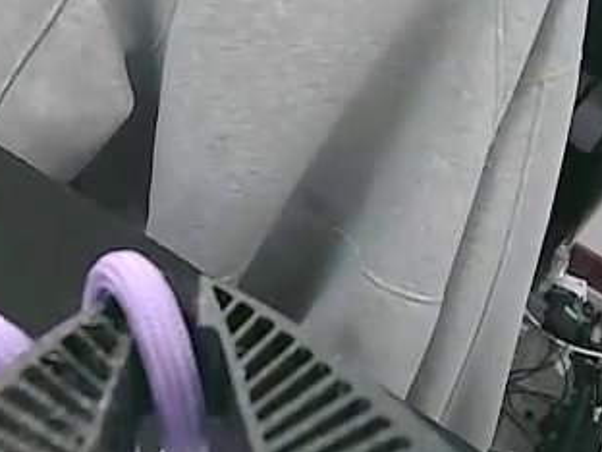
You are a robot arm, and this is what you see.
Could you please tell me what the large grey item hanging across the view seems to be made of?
It seems to be made of soft, knitted fabric, like sweatshirt material.
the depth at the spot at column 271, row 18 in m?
around 0.635 meters
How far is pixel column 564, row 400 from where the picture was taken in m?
around 1.670 meters
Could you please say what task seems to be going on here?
Possibly handling a purple cord.
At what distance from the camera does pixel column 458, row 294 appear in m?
around 0.788 meters
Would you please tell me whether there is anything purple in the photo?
Yes, there is.
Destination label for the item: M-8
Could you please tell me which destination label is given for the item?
The destination label given for the item is M-8.
